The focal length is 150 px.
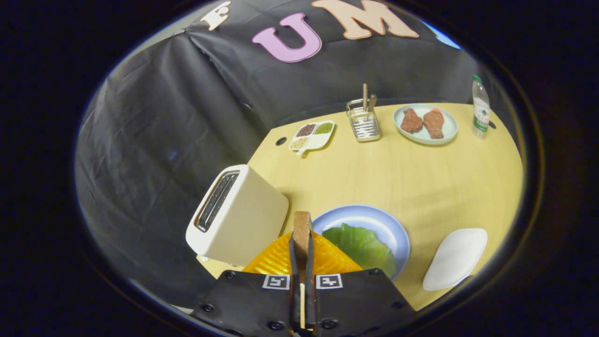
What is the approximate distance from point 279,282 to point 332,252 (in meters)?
0.054

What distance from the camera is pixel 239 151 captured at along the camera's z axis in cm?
84.7

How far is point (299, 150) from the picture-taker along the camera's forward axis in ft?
1.607

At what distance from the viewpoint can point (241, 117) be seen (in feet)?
2.664

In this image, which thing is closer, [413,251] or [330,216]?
[413,251]

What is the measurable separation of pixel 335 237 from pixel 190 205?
2.386 feet

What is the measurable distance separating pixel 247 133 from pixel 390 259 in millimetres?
946

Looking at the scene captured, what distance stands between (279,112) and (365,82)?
0.526 m

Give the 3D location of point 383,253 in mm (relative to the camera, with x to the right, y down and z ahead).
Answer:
(123, 142, 188)

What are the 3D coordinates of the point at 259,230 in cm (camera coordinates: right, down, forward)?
(-9.0, 13.1, 28.3)

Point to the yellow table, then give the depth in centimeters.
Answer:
(421,178), 26.3 centimeters

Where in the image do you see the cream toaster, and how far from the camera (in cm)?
[238,215], 24.6 cm

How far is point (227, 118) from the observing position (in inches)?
29.78

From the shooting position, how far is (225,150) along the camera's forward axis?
0.774 m

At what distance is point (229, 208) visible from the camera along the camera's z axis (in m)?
0.231

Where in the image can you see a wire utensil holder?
[364, 121]

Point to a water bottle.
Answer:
(480,107)

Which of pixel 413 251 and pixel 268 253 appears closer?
pixel 268 253

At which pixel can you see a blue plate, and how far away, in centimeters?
(374, 220), 24.5 centimeters

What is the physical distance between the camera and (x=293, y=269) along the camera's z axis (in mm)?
78

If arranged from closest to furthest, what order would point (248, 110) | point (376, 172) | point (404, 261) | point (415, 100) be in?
point (404, 261) < point (376, 172) < point (415, 100) < point (248, 110)

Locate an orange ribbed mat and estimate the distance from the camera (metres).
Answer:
(276, 257), 0.092 metres

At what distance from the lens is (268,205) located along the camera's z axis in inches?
12.28
